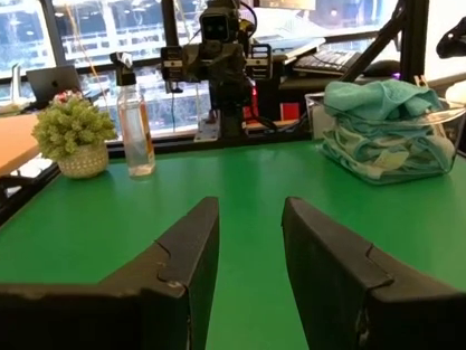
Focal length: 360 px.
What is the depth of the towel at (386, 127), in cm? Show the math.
True size ≈ 14.4 cm
Edges: (386, 80), (388, 182)
Size in the image = √((388 − 386)² + (182 − 80)²) = 102 px
Distance = focal length × true size / size in the image = 360 × 14.4 / 102 = 50.8 cm
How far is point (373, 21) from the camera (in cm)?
327.2
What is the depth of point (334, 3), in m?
3.229
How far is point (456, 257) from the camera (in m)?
0.359
